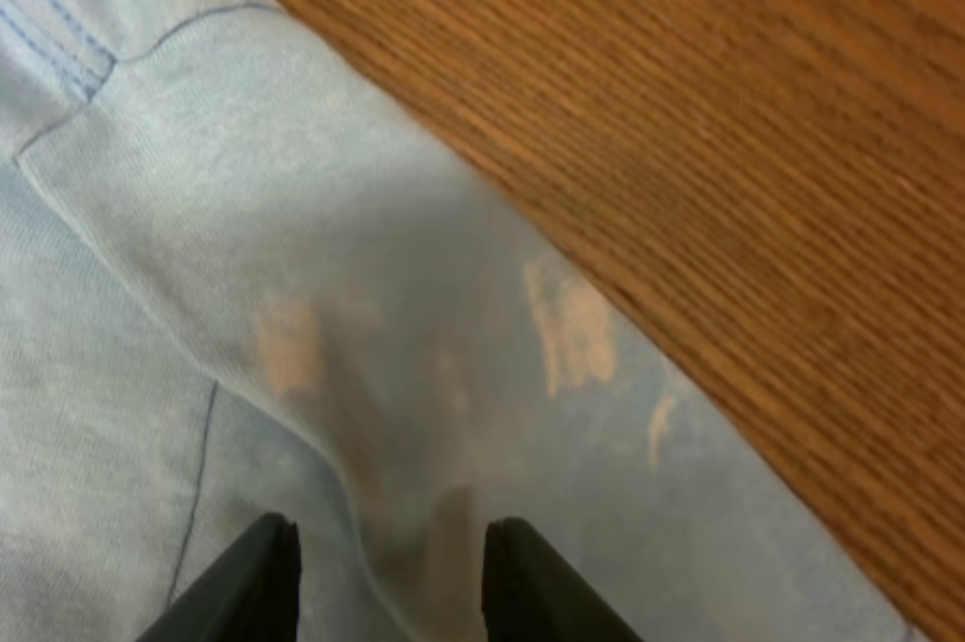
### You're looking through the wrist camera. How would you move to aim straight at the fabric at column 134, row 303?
Left 44 mm, up 21 mm.

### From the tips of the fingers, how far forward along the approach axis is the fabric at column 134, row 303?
36 mm.

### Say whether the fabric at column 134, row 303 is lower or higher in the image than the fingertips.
Higher.

